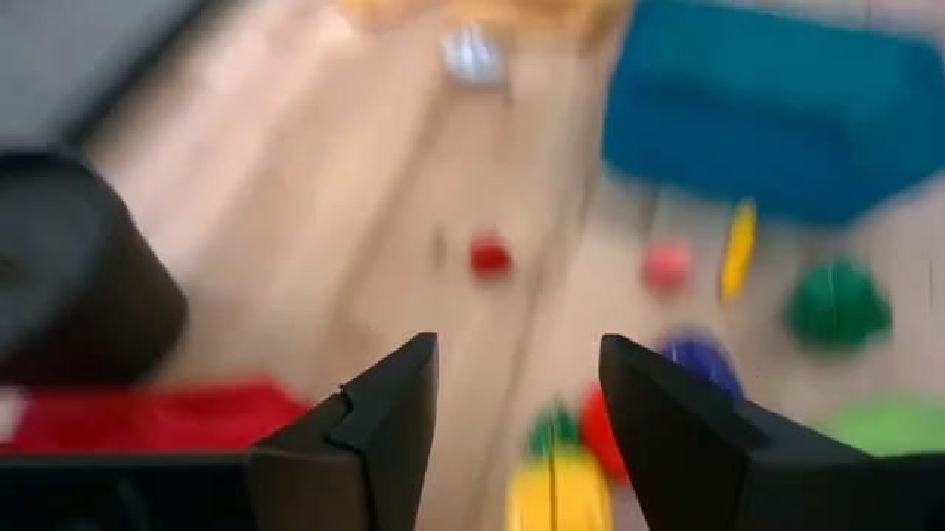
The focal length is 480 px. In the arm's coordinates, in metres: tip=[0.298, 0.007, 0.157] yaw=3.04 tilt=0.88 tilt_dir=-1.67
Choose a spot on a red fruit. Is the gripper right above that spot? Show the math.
Red fruit: at (598, 440)
Spot straight below the gripper: (493, 470)
Offset right in the image ~ 0.052 m
Offset up in the image ~ 0.009 m
Image right, in the arm's axes = (cos(yaw), sin(yaw)) = (cos(3.04), sin(3.04)) = (-0.995, 0.101)
Image up, in the arm's axes = (-sin(yaw), cos(yaw)) = (-0.101, -0.995)
Move = offset right * image right + offset up * image up = 0.052 * (-0.995, 0.101) + 0.009 * (-0.101, -0.995) = (-0.053, -0.004) m
New position = tip + move = (0.298, 0.007) + (-0.053, -0.004) = (0.245, 0.003) m
Length of the move = sqrt((-0.053)**2 + (-0.004)**2) = 0.053 m
Lined up (within 0.02 m)? 0.053 >= 0.02, so no
